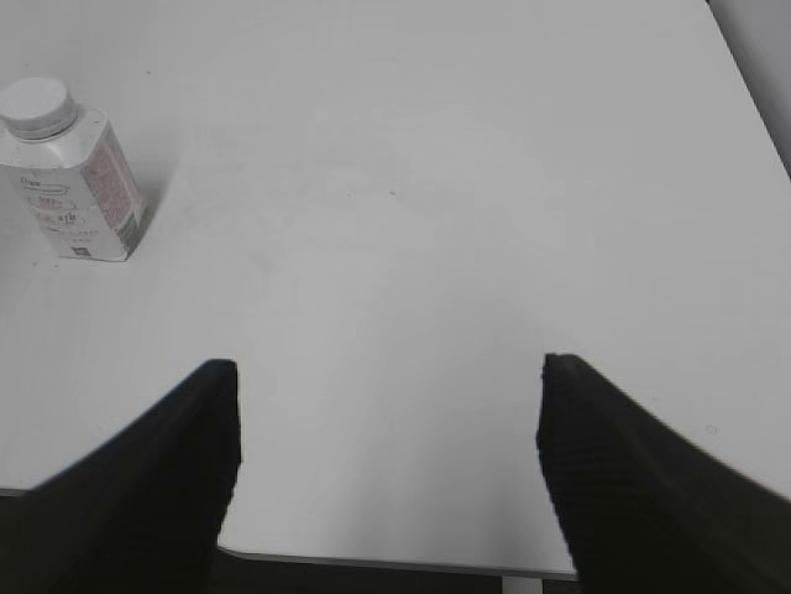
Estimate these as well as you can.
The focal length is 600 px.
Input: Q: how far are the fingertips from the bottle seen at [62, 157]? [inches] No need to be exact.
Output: The bottle seen at [62, 157] is 13 inches away.
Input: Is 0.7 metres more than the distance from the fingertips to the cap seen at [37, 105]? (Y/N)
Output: Y
